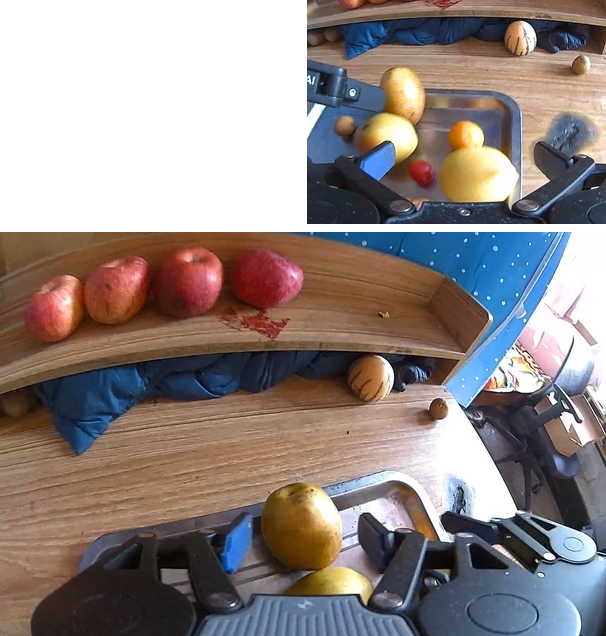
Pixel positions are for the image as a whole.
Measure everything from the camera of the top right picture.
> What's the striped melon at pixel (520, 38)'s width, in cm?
Around 4.9 cm
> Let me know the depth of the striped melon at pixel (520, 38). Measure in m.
Around 0.300 m
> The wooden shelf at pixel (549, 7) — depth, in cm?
Around 30.0 cm
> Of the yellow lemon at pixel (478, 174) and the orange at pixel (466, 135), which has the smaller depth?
The yellow lemon
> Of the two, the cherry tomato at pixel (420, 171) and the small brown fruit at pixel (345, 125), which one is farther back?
The small brown fruit
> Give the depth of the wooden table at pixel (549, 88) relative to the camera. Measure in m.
Around 0.274 m
